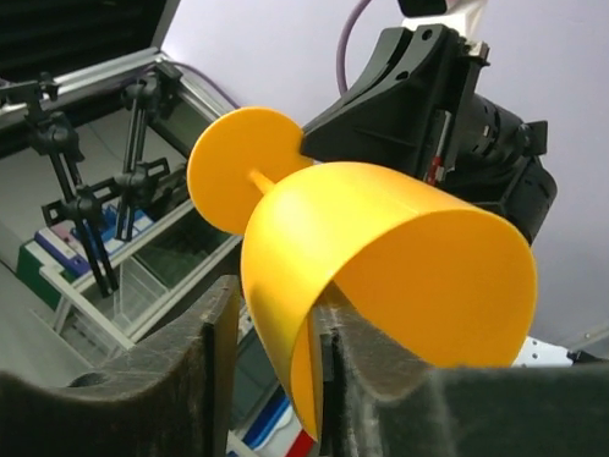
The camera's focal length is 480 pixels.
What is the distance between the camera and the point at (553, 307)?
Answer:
83.6 cm.
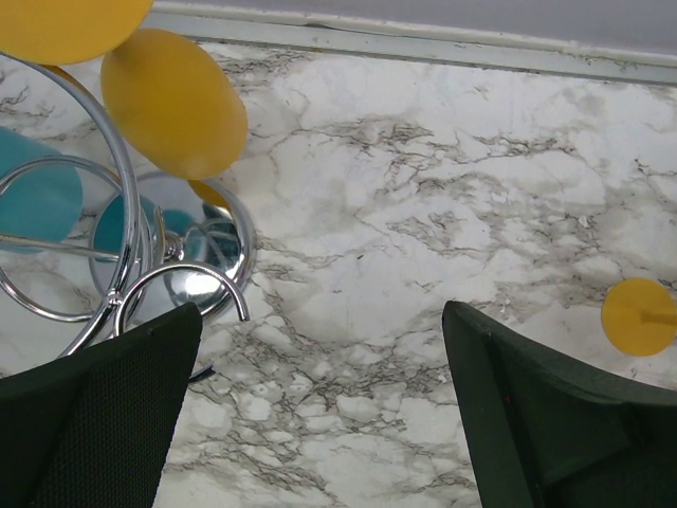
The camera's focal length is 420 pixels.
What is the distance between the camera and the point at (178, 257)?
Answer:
36.8 cm.
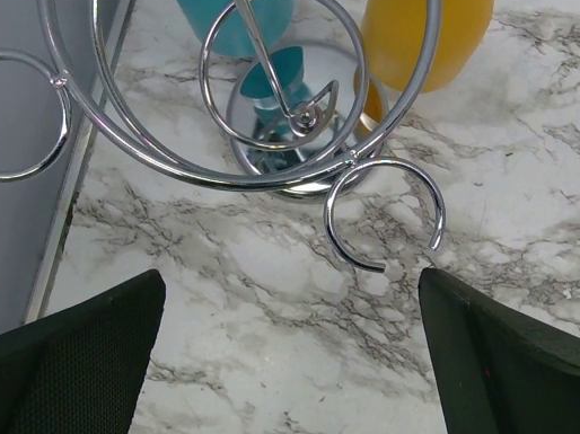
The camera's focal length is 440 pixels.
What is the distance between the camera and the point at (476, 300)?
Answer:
10.7 cm.
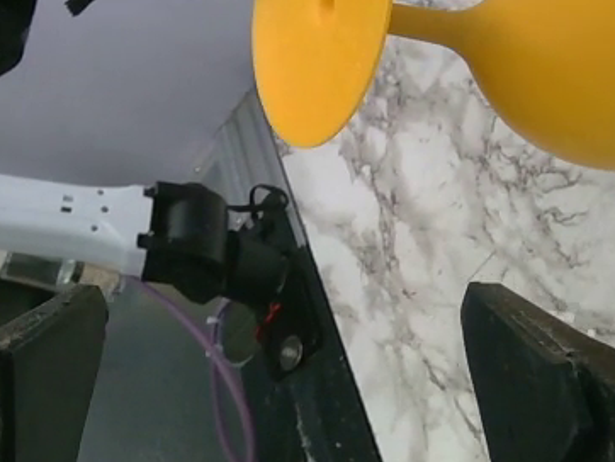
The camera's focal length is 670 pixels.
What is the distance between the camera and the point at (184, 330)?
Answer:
76.8 cm.
